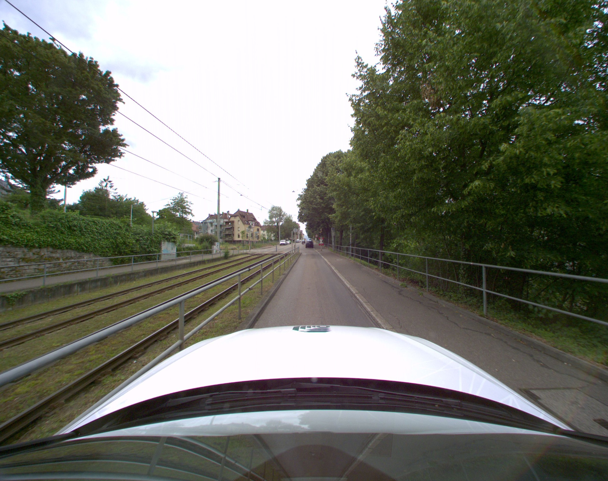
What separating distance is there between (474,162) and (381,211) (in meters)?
2.83

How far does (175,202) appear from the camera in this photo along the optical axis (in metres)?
67.7

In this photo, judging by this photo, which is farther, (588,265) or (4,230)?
(4,230)

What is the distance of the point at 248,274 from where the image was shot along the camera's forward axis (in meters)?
14.6

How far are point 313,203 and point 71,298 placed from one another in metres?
20.4

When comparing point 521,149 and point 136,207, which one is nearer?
point 521,149

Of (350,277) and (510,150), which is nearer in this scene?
(510,150)

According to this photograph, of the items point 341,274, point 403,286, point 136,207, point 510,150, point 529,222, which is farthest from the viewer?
point 136,207

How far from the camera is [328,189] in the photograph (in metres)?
14.3

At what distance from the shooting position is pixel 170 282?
12.1 m

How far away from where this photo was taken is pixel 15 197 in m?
38.6

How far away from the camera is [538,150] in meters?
3.43

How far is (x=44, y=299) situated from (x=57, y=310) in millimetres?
1712

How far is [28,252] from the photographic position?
10.2 metres

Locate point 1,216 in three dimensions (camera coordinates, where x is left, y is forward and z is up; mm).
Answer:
(12796, 9499, 927)

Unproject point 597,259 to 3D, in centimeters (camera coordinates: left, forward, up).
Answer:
(-499, 393, -35)

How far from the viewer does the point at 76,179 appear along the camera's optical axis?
1732 cm

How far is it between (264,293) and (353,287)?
2.79 m

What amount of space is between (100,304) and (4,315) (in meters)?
2.16

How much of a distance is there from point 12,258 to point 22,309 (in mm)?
4212

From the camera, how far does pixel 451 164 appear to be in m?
4.01

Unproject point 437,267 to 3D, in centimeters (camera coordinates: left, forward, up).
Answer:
(-515, 905, -111)

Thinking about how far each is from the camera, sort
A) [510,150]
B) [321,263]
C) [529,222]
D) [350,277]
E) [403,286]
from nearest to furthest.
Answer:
[510,150] → [529,222] → [403,286] → [350,277] → [321,263]
